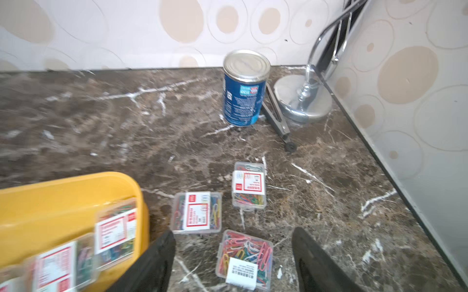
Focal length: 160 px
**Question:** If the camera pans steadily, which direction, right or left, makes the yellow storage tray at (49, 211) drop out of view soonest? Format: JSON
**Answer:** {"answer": "right"}

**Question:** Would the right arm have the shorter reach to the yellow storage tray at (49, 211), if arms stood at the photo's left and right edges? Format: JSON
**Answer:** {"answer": "no"}

